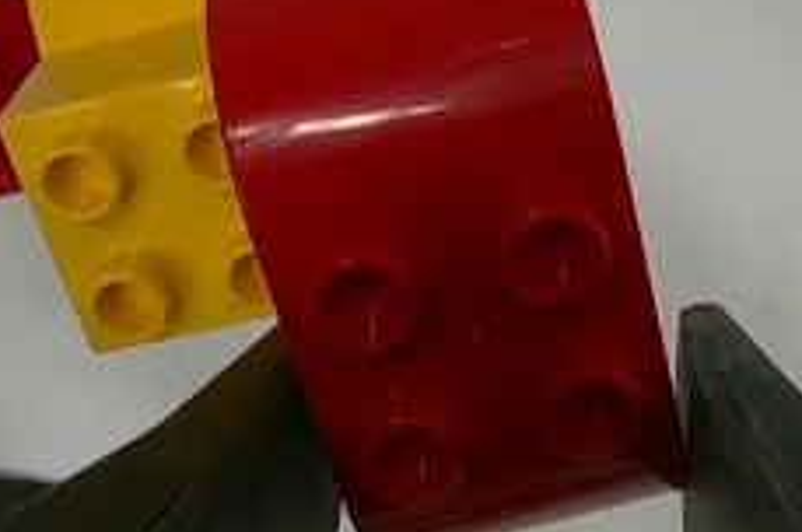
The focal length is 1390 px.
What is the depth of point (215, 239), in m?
0.154
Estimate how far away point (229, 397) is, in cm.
11.4
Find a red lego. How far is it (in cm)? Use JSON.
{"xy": [422, 131], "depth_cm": 11.2}
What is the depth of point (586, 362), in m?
0.122
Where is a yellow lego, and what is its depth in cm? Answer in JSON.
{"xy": [110, 131], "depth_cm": 14.9}
